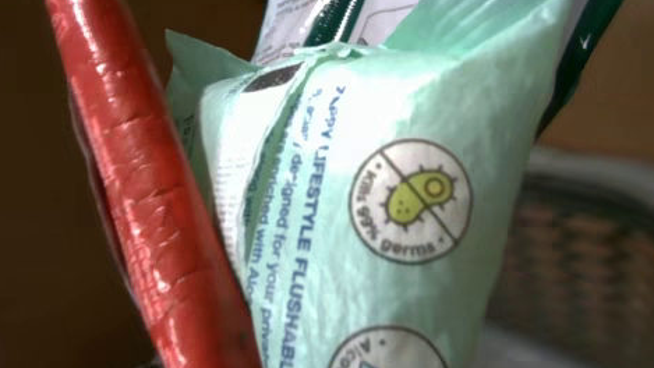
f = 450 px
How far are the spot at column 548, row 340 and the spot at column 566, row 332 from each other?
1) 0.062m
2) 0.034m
2)
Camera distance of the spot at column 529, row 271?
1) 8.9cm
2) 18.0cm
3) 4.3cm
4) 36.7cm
4)
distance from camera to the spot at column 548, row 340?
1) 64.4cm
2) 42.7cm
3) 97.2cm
2)
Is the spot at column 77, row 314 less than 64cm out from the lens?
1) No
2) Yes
2)
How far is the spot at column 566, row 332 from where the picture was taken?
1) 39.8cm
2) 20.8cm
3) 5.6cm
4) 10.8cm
1)
